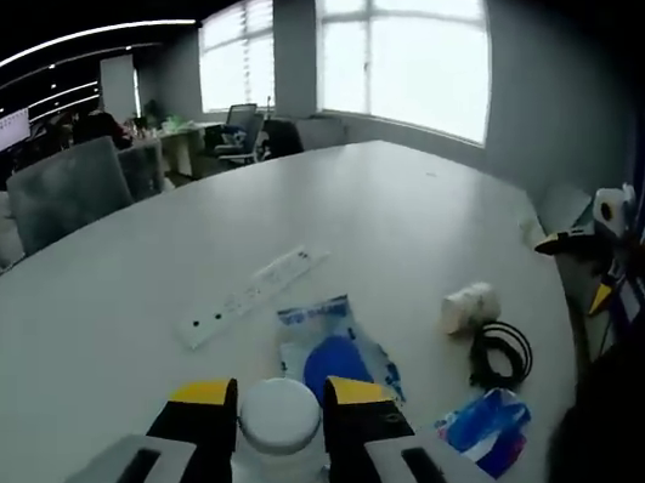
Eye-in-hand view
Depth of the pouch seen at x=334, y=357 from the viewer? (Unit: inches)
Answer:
11.0 inches, roughly.
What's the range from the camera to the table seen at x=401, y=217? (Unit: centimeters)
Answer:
The table seen at x=401, y=217 sits about 60.5 centimeters away.
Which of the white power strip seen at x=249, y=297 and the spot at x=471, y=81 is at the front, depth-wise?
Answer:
It looks like the white power strip seen at x=249, y=297 is nearer.
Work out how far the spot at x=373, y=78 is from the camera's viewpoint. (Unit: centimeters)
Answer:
Its depth is about 226.2 centimeters.
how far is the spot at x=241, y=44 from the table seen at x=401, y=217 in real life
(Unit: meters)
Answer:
Approximately 3.978 meters.
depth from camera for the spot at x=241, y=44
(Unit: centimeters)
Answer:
291.9 centimeters, roughly.
